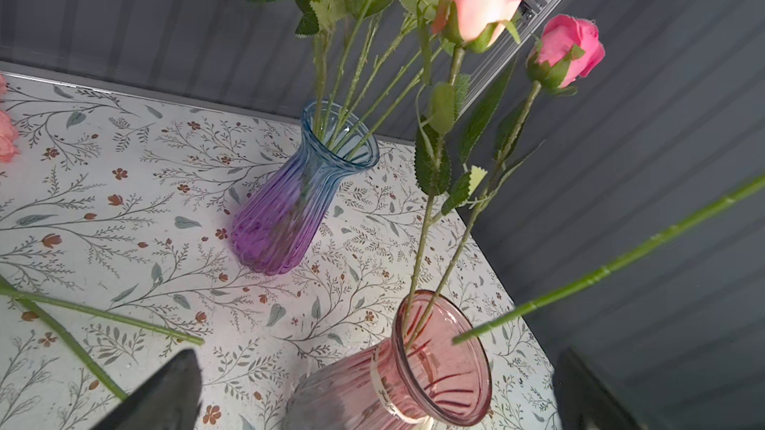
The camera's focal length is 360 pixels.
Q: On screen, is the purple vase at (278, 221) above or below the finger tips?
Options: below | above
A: above
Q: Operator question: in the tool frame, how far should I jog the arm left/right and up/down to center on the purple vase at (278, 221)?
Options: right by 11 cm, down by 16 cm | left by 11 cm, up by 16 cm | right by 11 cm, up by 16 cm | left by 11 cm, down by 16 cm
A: left by 11 cm, down by 16 cm
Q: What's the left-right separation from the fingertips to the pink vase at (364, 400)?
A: left by 1 cm
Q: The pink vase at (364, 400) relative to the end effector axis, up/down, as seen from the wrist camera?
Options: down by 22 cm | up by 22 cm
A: down by 22 cm
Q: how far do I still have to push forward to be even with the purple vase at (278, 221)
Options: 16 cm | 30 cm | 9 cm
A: 30 cm
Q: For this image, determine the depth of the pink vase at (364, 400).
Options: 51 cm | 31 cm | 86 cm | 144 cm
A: 31 cm
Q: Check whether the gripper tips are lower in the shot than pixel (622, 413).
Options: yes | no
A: no
